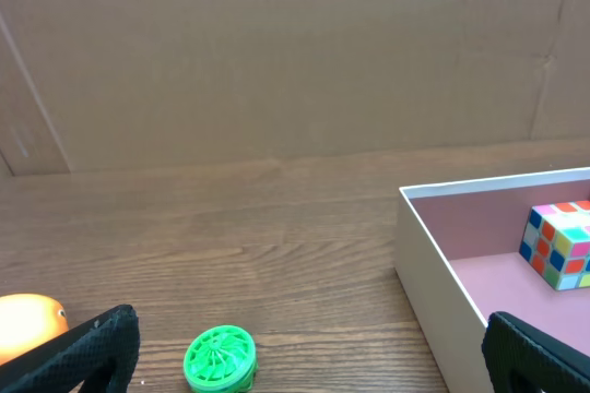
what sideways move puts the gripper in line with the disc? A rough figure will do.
64 millimeters left.
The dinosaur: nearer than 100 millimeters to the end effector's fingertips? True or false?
False.
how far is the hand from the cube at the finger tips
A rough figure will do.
285 millimeters.
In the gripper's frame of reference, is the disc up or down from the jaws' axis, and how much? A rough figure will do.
138 millimeters down.
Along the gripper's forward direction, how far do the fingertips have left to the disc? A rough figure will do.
101 millimeters.
